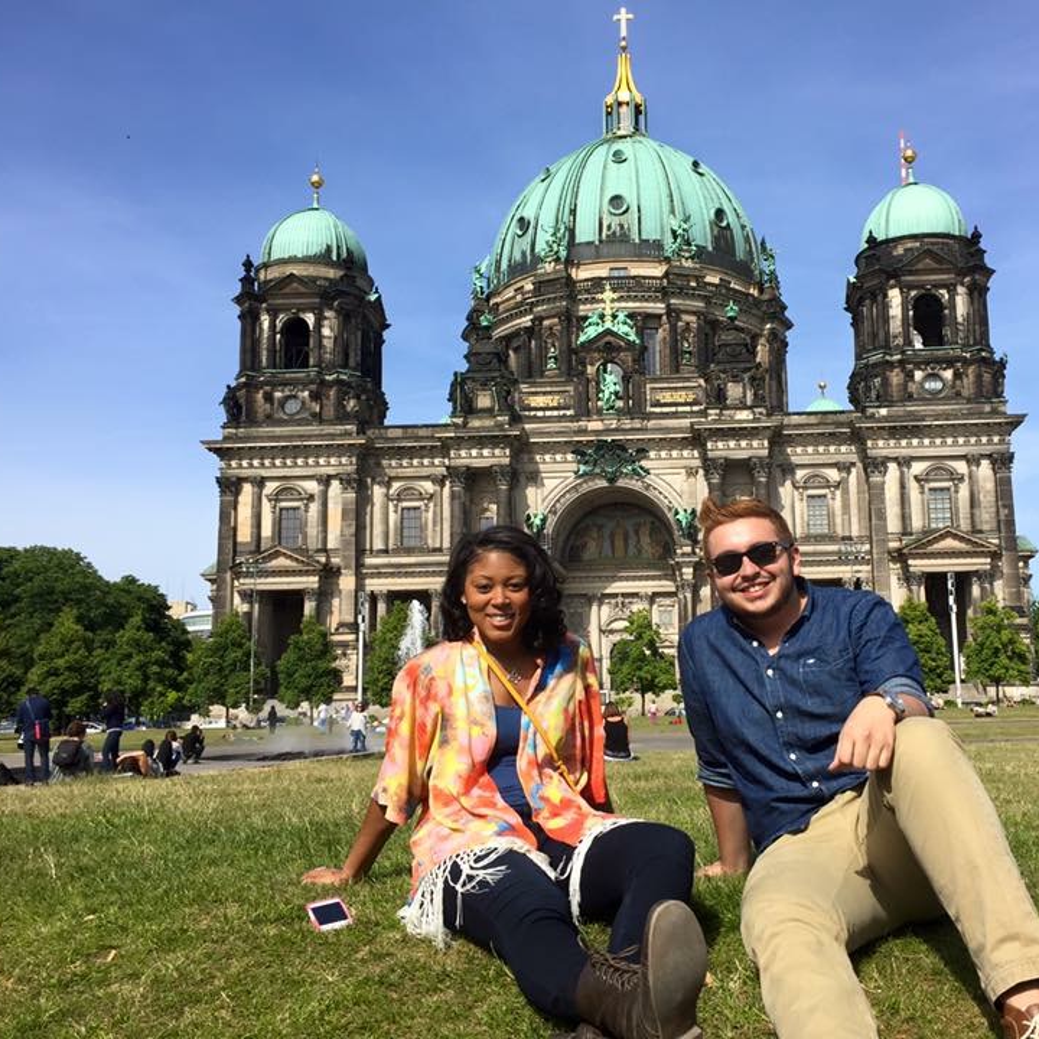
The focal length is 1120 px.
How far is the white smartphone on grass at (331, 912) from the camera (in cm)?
537.1
